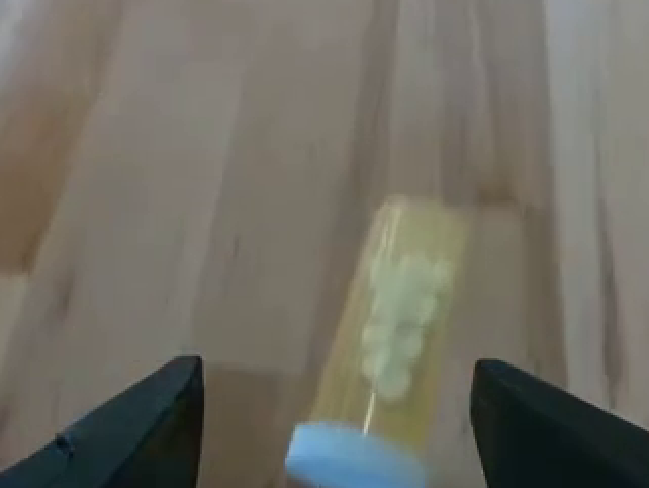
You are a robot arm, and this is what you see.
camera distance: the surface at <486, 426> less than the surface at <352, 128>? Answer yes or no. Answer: yes
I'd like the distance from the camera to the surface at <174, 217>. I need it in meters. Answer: 0.171 m
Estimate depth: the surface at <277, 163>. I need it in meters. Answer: 0.178 m
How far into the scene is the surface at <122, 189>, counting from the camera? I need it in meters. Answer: 0.176 m
